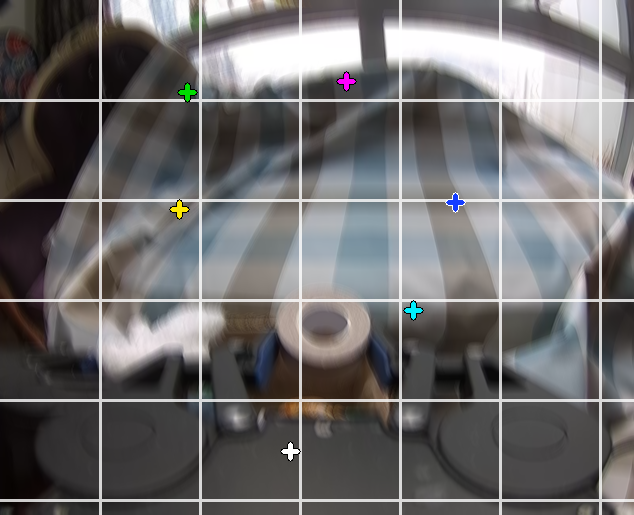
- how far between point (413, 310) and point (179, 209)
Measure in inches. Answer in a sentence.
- It comes to 18.7 inches.
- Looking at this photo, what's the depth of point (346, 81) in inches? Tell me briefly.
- Depth: 22.9 inches.
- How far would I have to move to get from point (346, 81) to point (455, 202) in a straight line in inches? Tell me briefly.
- 15.1 inches
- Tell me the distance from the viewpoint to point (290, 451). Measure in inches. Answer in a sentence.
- That's 2.0 inches.
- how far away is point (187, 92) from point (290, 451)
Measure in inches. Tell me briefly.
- Straight line: 31.8 inches.
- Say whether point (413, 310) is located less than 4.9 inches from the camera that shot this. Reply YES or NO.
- NO
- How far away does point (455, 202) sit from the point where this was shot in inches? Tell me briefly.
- Maybe 17.0 inches.
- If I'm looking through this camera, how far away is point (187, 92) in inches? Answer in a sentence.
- It's 24.0 inches away.
